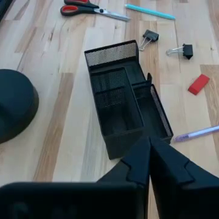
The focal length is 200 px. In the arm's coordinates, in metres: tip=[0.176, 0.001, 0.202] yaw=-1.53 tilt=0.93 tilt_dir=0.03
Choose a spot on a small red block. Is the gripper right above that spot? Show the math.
Small red block: at (198, 84)
Spot straight below the gripper: (138, 203)
Offset right in the picture ≈ 0.123 m
Offset up in the picture ≈ 0.215 m
Picture right, in the arm's axes = (cos(yaw), sin(yaw)) = (cos(-1.53), sin(-1.53)) = (0.041, -0.999)
Picture up, in the arm's axes = (-sin(yaw), cos(yaw)) = (0.999, 0.041)
Move = offset right · picture right + offset up · picture up = 0.123 · (0.041, -0.999) + 0.215 · (0.999, 0.041) = (0.220, -0.114) m
New position = tip + move = (0.176, 0.001) + (0.220, -0.114) = (0.396, -0.113) m
Length of the move = √(0.220² + (-0.114)²) = 0.248 m
Lined up (within 0.02 m)? 0.248 ≥ 0.02, so no
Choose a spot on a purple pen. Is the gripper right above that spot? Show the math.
Purple pen: at (211, 130)
Spot straight below the gripper: (138, 203)
Offset right in the picture ≈ 0.129 m
Offset up in the picture ≈ 0.116 m
Picture right, in the arm's axes = (cos(yaw), sin(yaw)) = (cos(-1.53), sin(-1.53)) = (0.041, -0.999)
Picture up, in the arm's axes = (-sin(yaw), cos(yaw)) = (0.999, 0.041)
Move = offset right · picture right + offset up · picture up = 0.129 · (0.041, -0.999) + 0.116 · (0.999, 0.041) = (0.121, -0.124) m
New position = tip + move = (0.176, 0.001) + (0.121, -0.124) = (0.297, -0.123) m
Length of the move = √(0.121² + (-0.124)²) = 0.173 m
Lined up (within 0.02 m)? 0.173 ≥ 0.02, so no
